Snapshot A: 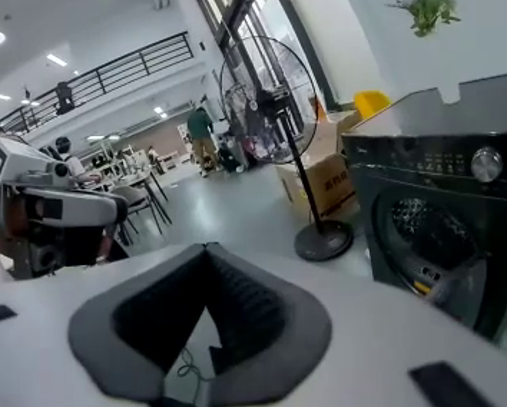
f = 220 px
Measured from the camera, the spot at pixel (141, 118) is 4.62m away.
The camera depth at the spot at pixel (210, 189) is 3.69m.
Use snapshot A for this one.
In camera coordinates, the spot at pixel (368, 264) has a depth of 1.29m.
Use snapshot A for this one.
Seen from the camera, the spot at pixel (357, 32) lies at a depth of 1.31m.
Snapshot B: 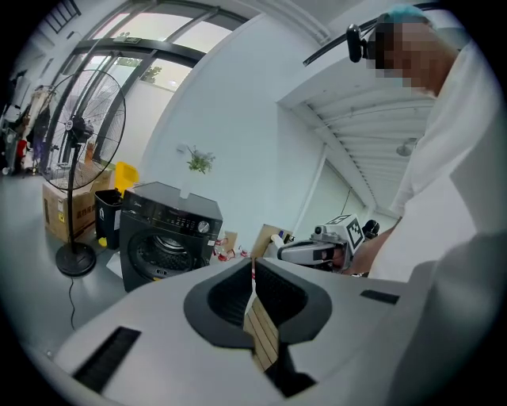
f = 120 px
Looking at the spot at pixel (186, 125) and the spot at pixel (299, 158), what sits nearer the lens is the spot at pixel (186, 125).
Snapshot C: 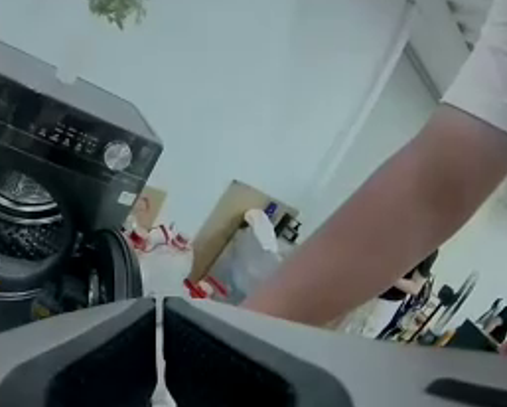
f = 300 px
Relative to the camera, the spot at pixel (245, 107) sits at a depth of 1.51m.
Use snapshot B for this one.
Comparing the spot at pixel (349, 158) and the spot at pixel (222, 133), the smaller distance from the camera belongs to the spot at pixel (222, 133).
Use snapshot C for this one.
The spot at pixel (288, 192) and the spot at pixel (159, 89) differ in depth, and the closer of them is the spot at pixel (159, 89).
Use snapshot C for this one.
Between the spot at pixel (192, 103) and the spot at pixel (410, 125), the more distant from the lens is the spot at pixel (410, 125).
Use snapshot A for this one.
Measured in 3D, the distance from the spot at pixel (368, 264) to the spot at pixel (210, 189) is 2.85m.
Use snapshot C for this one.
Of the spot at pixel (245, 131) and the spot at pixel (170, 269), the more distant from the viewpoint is the spot at pixel (245, 131).
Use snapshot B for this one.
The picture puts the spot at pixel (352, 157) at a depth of 1.96m.
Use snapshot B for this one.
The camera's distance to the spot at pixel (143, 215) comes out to 0.50m.
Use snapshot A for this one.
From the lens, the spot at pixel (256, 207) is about 2.54m away.
